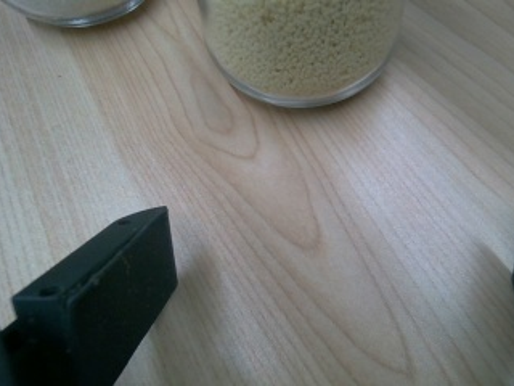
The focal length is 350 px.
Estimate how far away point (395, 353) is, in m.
0.077
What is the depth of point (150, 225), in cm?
6.3
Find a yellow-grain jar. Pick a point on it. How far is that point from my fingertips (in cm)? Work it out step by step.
Where the fingertips would meet: pixel (336, 213), depth ≈ 11.2 cm
Yellow-grain jar: pixel (302, 49), depth ≈ 8.2 cm
Forward = object depth - fingertip depth = 8.2 - 11.2 = -3.0 cm
Right of the fingertips ≈ -1.0 cm
Down from the fingertips ≈ -4.0 cm
Distance = √(forward² + right² + down²) = √((-3.0)² + (-1.0)² + (-4.0)²) = 5.1 cm
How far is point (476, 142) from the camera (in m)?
0.102
